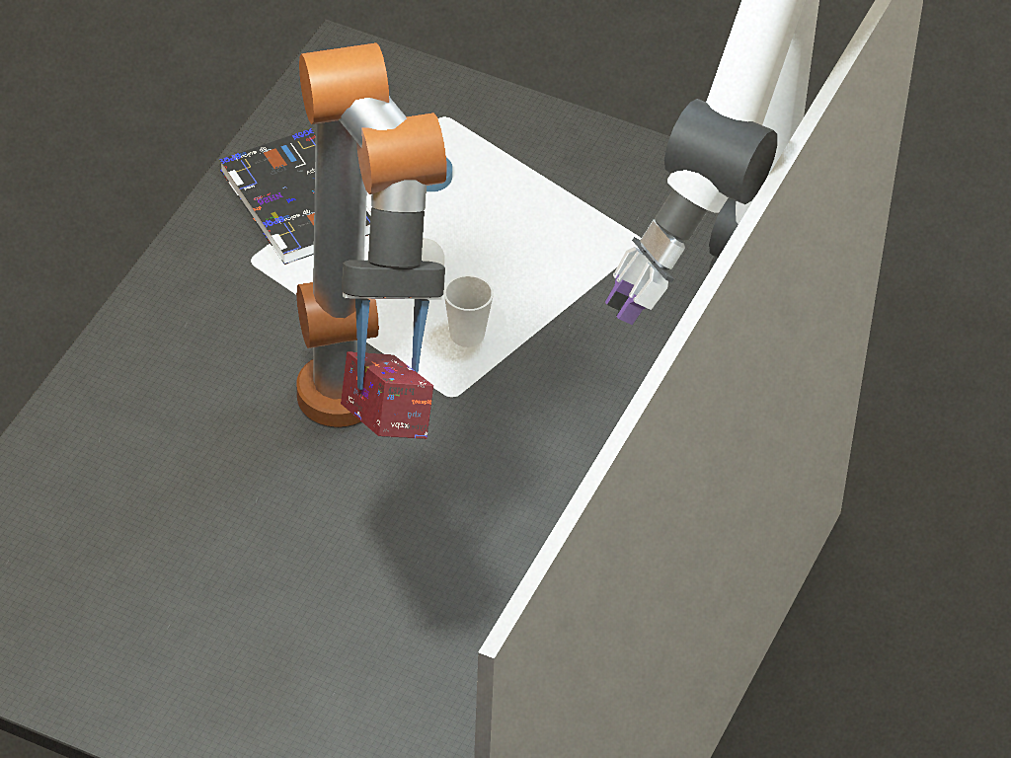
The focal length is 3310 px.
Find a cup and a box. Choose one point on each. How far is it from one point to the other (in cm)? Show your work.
Cup: at (468, 309), depth ≈ 476.1 cm
Box: at (388, 396), depth ≈ 420.7 cm
Gap in the image plane ≈ 15.5 cm
Depth gap = 476.1 − 420.7 = 55.4 cm
Straight-line distance = √(gap in the image plane² + depth gap²) = √(15.5² + 55.4²) = 57.5 cm
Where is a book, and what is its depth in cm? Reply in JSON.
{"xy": [279, 191], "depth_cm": 500.6}
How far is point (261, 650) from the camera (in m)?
4.443
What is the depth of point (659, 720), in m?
4.758
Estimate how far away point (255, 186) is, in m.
5.013
